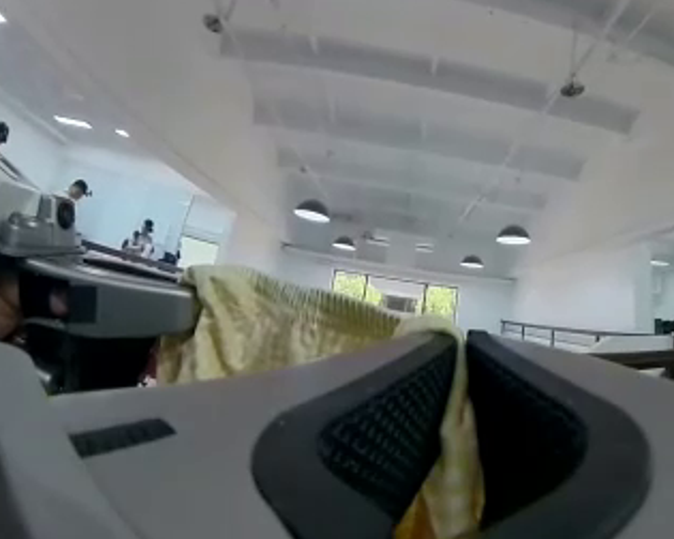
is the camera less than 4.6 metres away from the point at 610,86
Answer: Yes.
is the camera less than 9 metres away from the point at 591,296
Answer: Yes.
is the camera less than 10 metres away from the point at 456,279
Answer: Yes.
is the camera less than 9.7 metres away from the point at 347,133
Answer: Yes.
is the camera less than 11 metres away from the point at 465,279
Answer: Yes.
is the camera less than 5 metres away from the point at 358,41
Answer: Yes.
